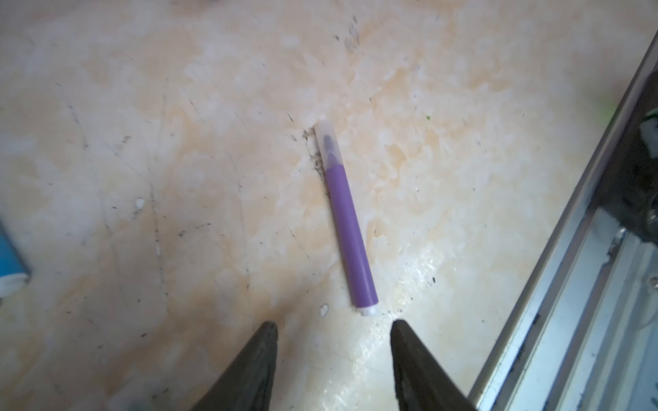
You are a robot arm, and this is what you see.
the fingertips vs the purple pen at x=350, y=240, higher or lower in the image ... Lower
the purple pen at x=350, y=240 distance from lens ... 15.7 cm
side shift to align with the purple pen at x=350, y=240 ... Right 1.2 cm
